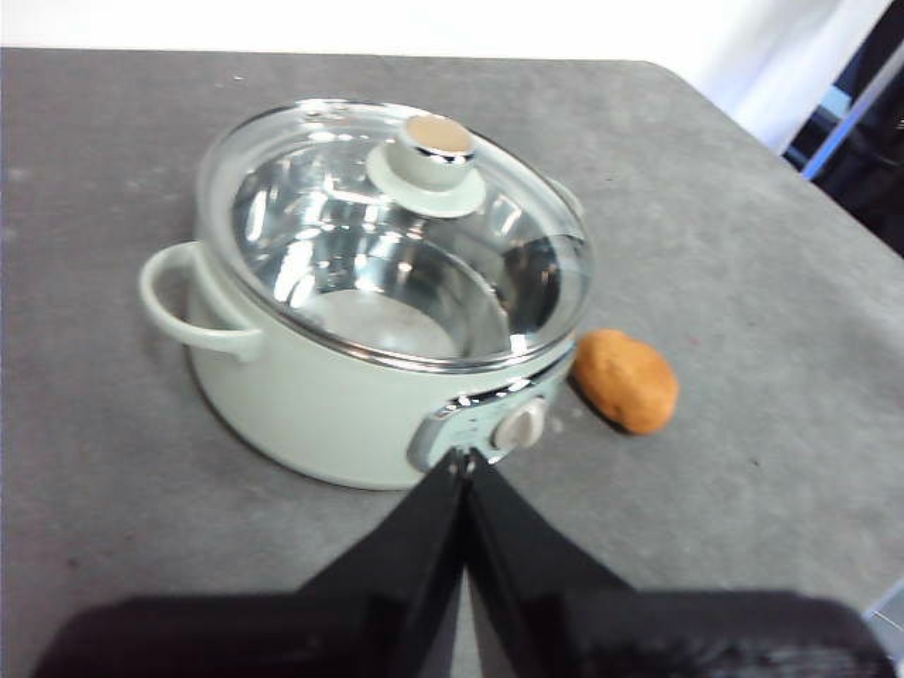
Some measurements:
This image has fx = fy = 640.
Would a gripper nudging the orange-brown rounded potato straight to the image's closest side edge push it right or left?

right

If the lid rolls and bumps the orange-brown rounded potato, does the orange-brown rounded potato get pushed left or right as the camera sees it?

right

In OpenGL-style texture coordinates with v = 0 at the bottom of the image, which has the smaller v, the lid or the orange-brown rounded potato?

the orange-brown rounded potato

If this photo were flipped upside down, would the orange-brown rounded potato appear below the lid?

no

